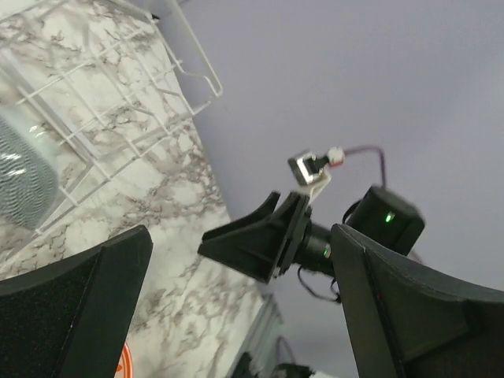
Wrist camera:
Looking down the gripper's axis, the fingertips are behind the rack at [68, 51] by 340 mm.
In the left-right direction, the rack is displaced from the claw by 246 mm left.
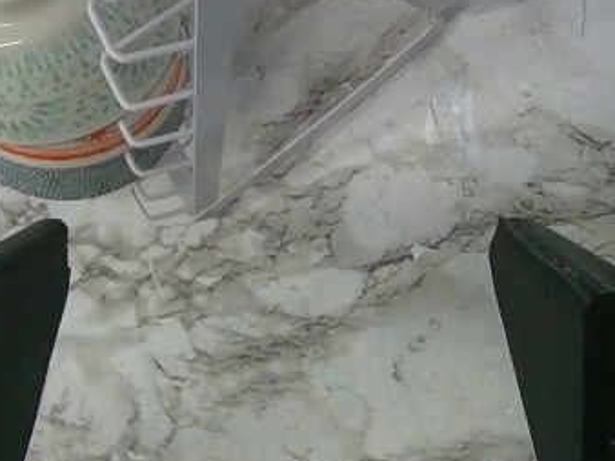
Looking down the gripper's axis, the fingertips are behind the bowl at [4, 46] by 109 mm.
In the left-right direction, the bowl at [4, 46] is displaced from the claw by 102 mm left.
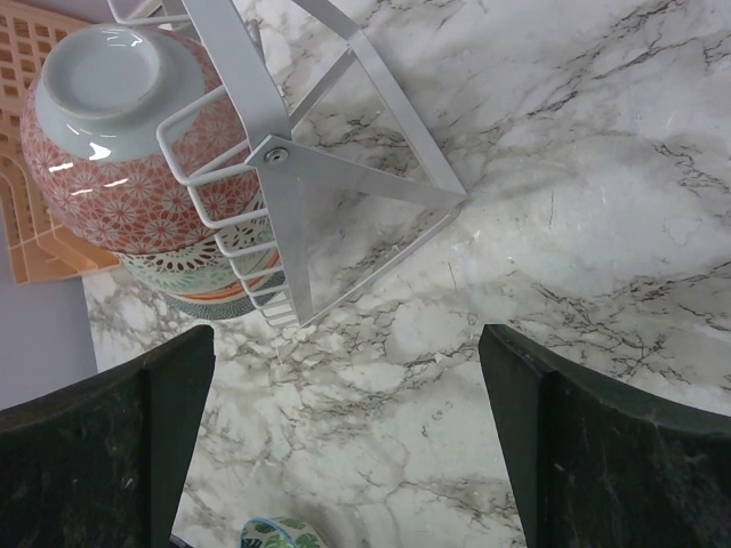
Looking down the gripper's axis, the fingertips are behind the rack at [290, 168] by 49 mm.
In the left-right direction, the rack at [290, 168] is displaced from the claw by 19 mm left.
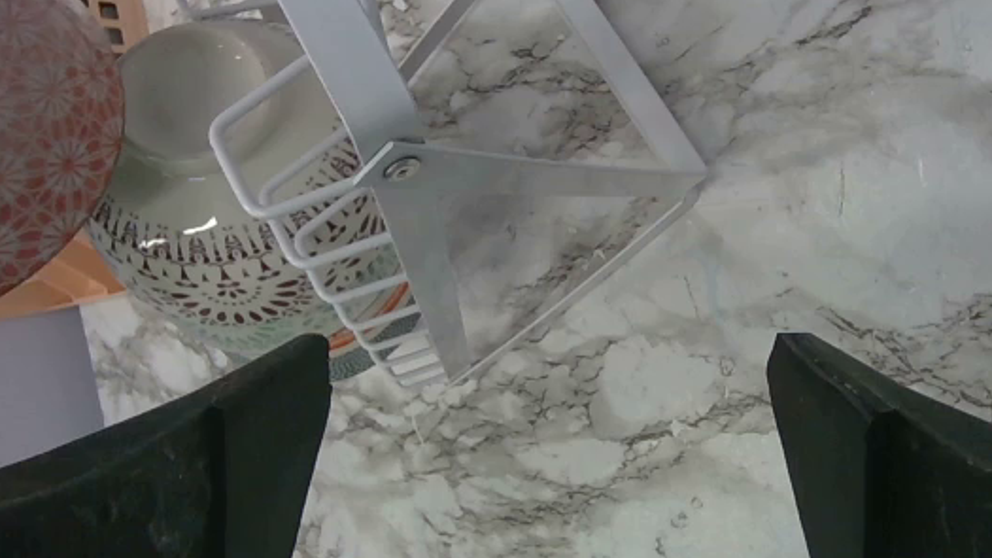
Looking down the gripper's axis, the fingertips are behind the red star-patterned bowl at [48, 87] by 56 mm.
In the left-right direction, the red star-patterned bowl is displaced from the claw by 114 mm left.
